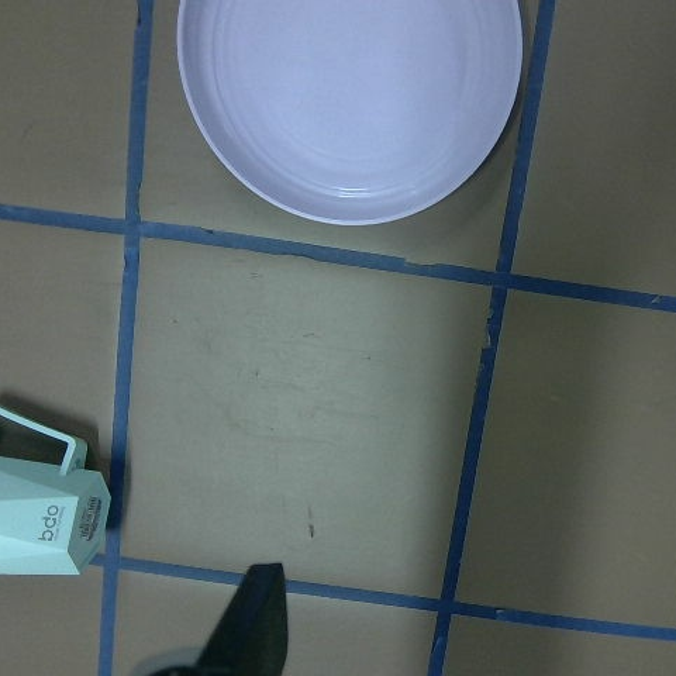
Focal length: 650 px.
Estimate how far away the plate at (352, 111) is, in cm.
38.5
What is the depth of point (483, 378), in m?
0.441
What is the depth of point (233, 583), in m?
0.471
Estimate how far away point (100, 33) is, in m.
0.401
